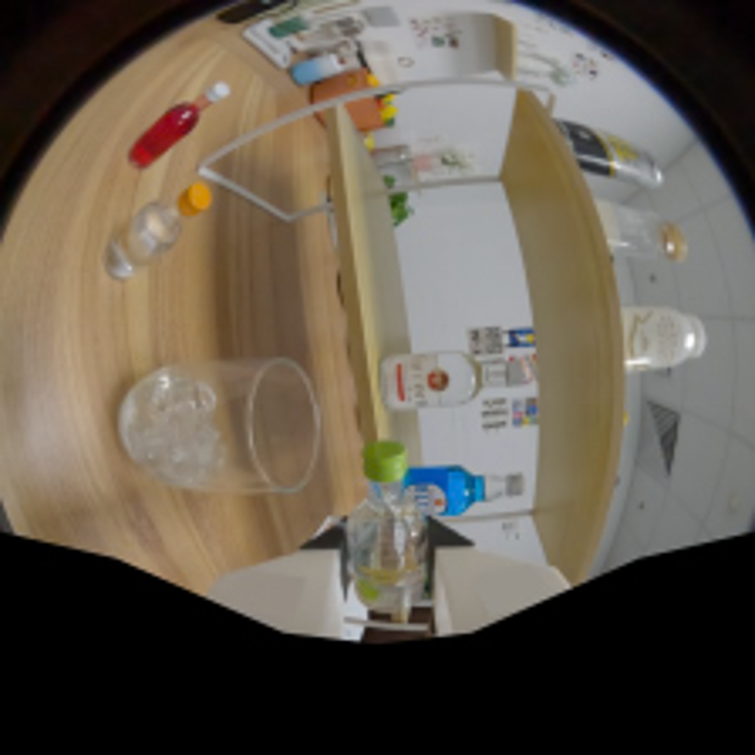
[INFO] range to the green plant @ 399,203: 121.0 cm
